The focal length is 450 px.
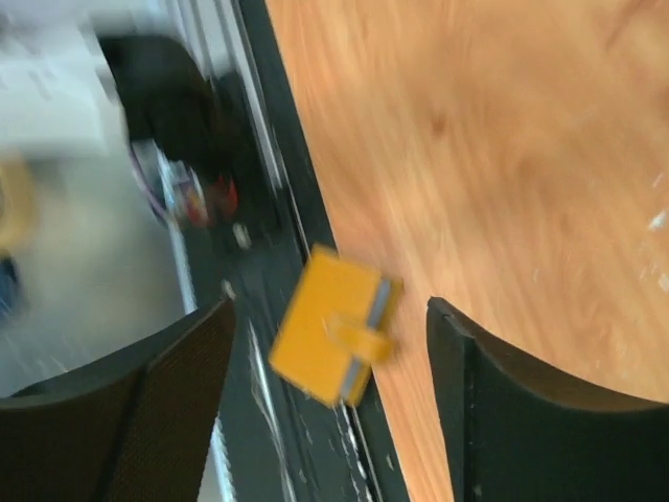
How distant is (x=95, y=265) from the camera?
0.491 metres

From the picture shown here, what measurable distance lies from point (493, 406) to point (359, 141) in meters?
0.339

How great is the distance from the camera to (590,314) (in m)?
0.299

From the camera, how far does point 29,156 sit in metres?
0.568

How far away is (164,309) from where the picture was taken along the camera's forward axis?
1.450 feet

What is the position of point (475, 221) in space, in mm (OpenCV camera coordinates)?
(108, -23, 342)

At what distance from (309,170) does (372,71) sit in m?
0.106

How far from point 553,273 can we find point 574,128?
0.110m

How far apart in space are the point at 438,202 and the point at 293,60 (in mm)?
212

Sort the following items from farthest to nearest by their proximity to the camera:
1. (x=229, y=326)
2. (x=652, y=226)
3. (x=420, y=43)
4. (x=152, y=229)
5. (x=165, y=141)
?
(x=152, y=229)
(x=420, y=43)
(x=165, y=141)
(x=652, y=226)
(x=229, y=326)

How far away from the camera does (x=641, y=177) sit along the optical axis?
30.2 cm

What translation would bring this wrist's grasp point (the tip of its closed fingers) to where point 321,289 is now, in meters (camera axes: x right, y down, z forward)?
(-0.009, 0.011, 0.205)

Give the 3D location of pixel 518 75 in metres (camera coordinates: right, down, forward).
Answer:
(0.147, -0.139, 0.350)

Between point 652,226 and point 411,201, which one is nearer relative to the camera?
point 652,226

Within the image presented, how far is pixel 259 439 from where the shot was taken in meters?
0.374

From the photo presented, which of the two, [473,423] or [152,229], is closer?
[473,423]

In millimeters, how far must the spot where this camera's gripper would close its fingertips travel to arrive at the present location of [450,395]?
51

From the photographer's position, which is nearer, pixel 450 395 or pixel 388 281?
pixel 450 395

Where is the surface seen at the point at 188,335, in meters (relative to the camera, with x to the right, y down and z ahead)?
(-0.034, 0.020, 0.107)

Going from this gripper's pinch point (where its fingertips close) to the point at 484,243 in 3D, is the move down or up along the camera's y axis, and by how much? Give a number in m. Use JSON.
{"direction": "up", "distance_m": 0.025}

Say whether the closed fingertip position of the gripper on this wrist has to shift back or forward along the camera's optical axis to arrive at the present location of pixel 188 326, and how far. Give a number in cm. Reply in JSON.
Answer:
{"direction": "back", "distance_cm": 3.5}

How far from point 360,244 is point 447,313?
0.833 ft

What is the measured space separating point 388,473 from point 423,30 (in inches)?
14.40

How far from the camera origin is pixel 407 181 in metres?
0.371

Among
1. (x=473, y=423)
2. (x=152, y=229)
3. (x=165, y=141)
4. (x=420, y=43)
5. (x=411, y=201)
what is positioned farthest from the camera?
(x=152, y=229)

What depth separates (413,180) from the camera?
36.9 centimetres

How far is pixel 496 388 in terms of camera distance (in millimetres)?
79
